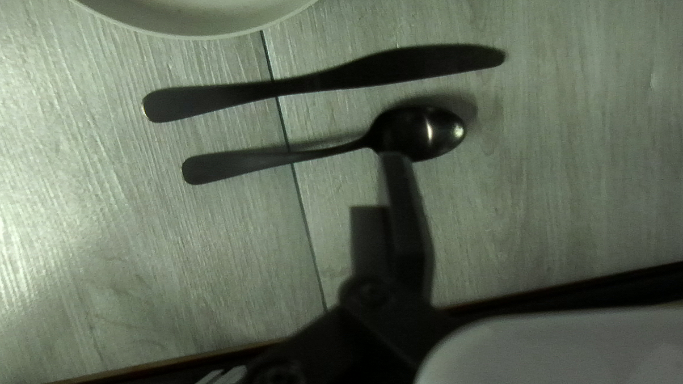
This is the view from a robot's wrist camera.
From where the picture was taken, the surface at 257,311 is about 475 mm away.
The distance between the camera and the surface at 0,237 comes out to 440 mm.
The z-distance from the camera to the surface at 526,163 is 439 mm.
